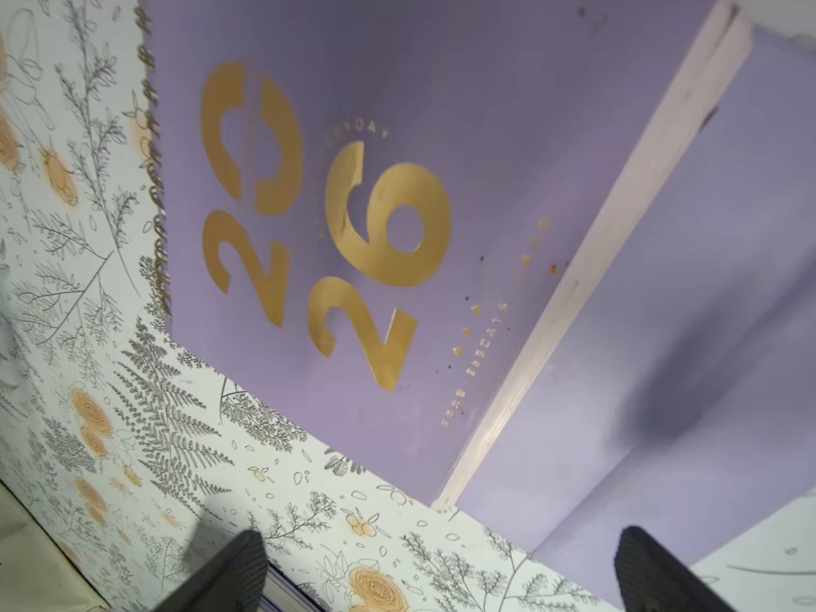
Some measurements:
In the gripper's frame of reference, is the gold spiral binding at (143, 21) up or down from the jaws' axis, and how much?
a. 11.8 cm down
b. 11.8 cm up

b

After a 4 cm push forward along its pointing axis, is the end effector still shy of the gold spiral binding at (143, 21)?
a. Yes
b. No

a

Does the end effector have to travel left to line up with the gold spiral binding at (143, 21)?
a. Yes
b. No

a

